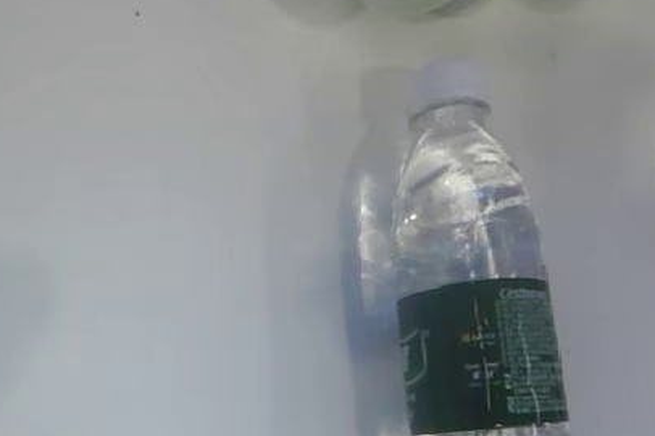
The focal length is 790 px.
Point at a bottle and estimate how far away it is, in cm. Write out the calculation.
Position in the image: (486, 401)
Endpoints: (396, 295), (545, 276)
Size in pixels = sqrt((545 - 396)^2 + (295 - 276)^2) = 150 px
True size ≈ 5.6 cm
Distance = focal length * true size / size in pixels = 790 * 5.6 / 150 = 29.5 cm
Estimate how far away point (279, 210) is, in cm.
34.7
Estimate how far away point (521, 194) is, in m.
0.31
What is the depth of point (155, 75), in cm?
35.3
